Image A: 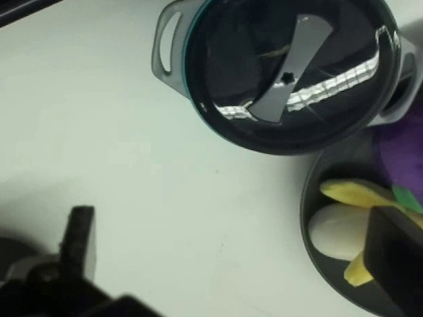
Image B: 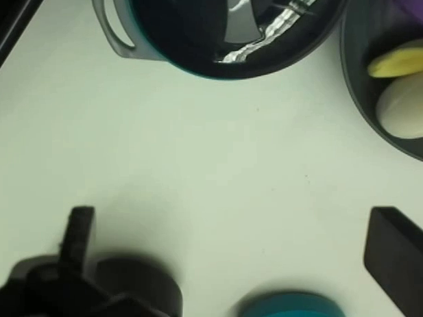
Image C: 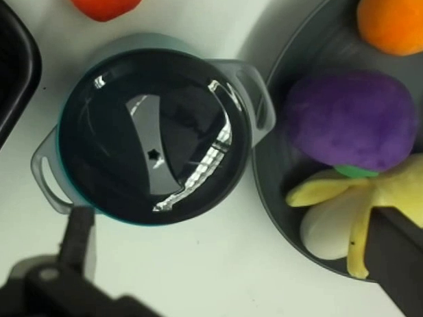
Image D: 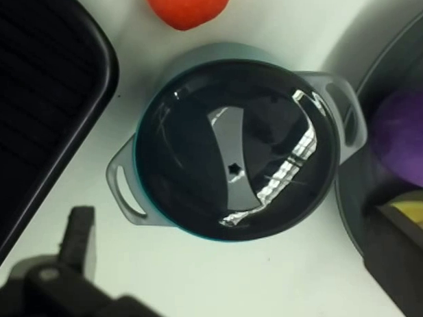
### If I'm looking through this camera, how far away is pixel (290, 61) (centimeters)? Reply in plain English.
The picture puts pixel (290, 61) at a depth of 36.1cm.

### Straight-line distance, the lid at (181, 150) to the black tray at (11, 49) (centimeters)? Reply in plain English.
distance from the lid at (181, 150) to the black tray at (11, 49) is roughly 15.8cm

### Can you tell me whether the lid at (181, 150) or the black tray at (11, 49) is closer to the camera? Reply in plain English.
Between the black tray at (11, 49) and the lid at (181, 150), the nearer to the camera turns out to be the lid.

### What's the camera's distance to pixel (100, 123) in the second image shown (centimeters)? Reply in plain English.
The depth at pixel (100, 123) in the second image shown is 40.7cm.

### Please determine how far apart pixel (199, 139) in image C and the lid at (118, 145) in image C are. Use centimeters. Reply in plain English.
The Euclidean distance from pixel (199, 139) in image C to the lid at (118, 145) in image C measures 4.7cm.

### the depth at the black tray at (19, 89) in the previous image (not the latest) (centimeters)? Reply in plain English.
The picture puts the black tray at (19, 89) in the previous image (not the latest) at a depth of 32.7cm.

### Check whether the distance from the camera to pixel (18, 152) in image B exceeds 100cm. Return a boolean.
False

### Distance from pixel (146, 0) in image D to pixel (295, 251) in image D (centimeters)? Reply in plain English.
A straight line from pixel (295, 251) in image D to pixel (146, 0) in image D would be 22.8cm long.

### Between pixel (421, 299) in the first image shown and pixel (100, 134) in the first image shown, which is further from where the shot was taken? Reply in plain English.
Looking at pixel (100, 134) in the first image shown and pixel (421, 299) in the first image shown, the one further back is pixel (100, 134) in the first image shown.

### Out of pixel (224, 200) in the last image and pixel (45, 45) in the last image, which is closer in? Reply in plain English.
Between pixel (45, 45) in the last image and pixel (224, 200) in the last image, the nearer to the camera turns out to be pixel (224, 200) in the last image.

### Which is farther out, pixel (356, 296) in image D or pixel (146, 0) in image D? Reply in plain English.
Between pixel (356, 296) in image D and pixel (146, 0) in image D, the greater distance from the camera belongs to pixel (356, 296) in image D.

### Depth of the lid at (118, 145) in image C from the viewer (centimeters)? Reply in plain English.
The distance from the camera to the lid at (118, 145) in image C comes out to 28.6cm.

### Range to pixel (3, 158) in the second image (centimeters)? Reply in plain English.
The distance between the lens and pixel (3, 158) in the second image is 42.3cm.

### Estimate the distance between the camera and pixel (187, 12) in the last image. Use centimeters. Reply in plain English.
In camera coordinates, pixel (187, 12) in the last image has a depth of 30.4cm.

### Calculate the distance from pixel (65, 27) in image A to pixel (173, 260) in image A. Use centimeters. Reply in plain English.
In the real scene, pixel (65, 27) in image A and pixel (173, 260) in image A are separated by 24.1cm, point to point.

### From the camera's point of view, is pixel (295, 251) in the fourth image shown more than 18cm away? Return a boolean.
True

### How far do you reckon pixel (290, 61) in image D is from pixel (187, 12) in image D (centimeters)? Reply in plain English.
Pixel (290, 61) in image D and pixel (187, 12) in image D are 9.1cm apart.

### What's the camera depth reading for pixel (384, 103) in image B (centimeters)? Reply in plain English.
Measured from the camera, pixel (384, 103) in image B is 36.3cm away.

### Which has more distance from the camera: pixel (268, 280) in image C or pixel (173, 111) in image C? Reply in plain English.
Between pixel (173, 111) in image C and pixel (268, 280) in image C, the more distant from the lens is pixel (268, 280) in image C.

